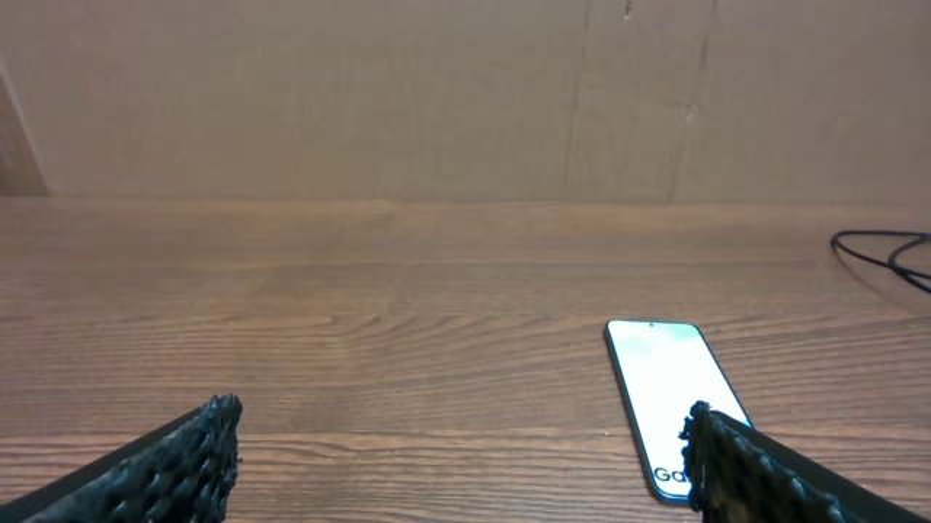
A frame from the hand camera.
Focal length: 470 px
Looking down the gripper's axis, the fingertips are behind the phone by 19.6 cm.
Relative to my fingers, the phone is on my right.
